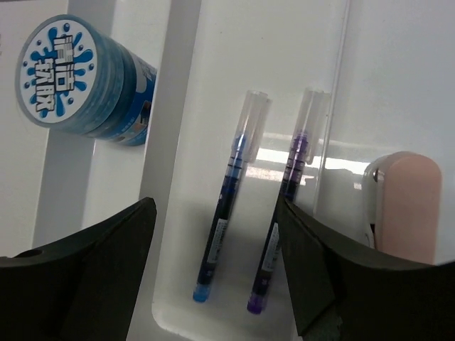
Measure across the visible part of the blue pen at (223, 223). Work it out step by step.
Physical size ~ 14.4 cm
Endpoints: (201, 302), (260, 92)
Size in pixels = sqrt((260 - 201)**2 + (302 - 92)**2) = 218 px
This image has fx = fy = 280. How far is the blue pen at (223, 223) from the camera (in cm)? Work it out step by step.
Depth = focal length * physical size / size in pixels = 280 * 14.4 / 218 = 18.5 cm
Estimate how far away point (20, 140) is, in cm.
26.4
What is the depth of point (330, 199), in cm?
16.6
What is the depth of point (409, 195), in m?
0.120
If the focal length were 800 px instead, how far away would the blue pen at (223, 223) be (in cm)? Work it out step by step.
Depth = focal length * physical size / size in pixels = 800 * 14.4 / 218 = 52.8 cm
